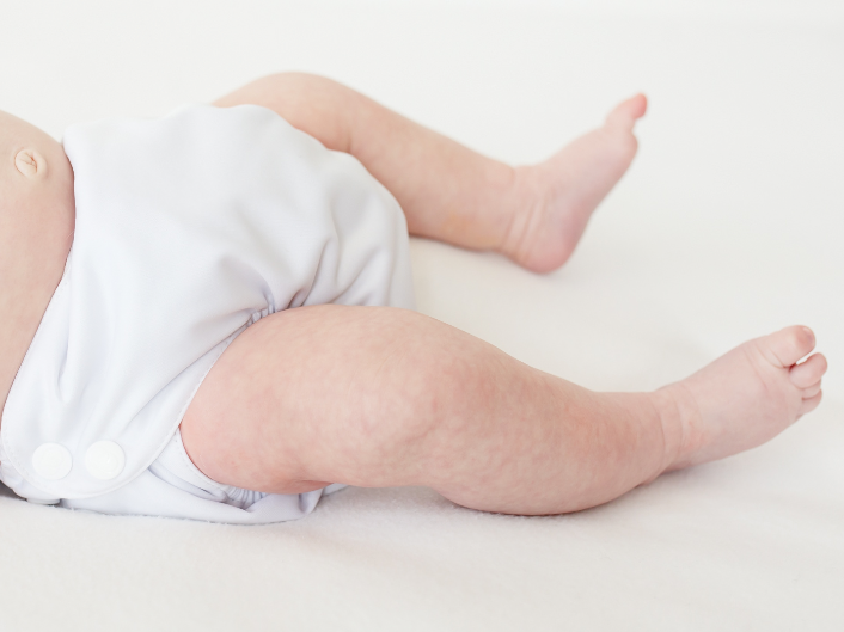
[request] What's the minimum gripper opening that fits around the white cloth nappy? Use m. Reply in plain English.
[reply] To fit around the white cloth nappy, the fingers should spread 0.170 meters.
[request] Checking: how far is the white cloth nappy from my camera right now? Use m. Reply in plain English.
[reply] The z-distance from the camera to the white cloth nappy is 0.535 meters.
